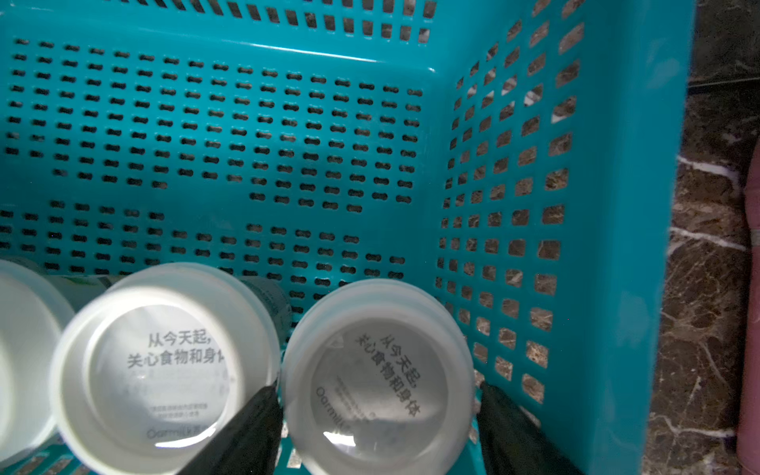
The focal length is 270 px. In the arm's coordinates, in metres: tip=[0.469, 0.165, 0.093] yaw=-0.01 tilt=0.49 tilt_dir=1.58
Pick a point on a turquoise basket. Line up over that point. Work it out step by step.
Turquoise basket: at (320, 144)
Spot straight below the gripper: (377, 396)
Offset right in the picture: about -0.037 m
Offset up in the picture: about 0.111 m
Picture right, in the arm's axes = (cos(yaw), sin(yaw)) = (cos(-0.01), sin(-0.01)) = (1.000, -0.010)
Picture up, in the arm's axes = (-sin(yaw), cos(yaw)) = (0.010, 1.000)
Move = offset right * picture right + offset up * picture up = -0.037 * (1.000, -0.010) + 0.111 * (0.010, 1.000) = (-0.036, 0.111) m
New position = tip + move = (0.469, 0.165) + (-0.036, 0.111) = (0.433, 0.276) m
Length of the move = sqrt((-0.036)^2 + 0.111^2) = 0.117 m
Lined up before moving (within 0.02 m)? 0.117 >= 0.02, so no
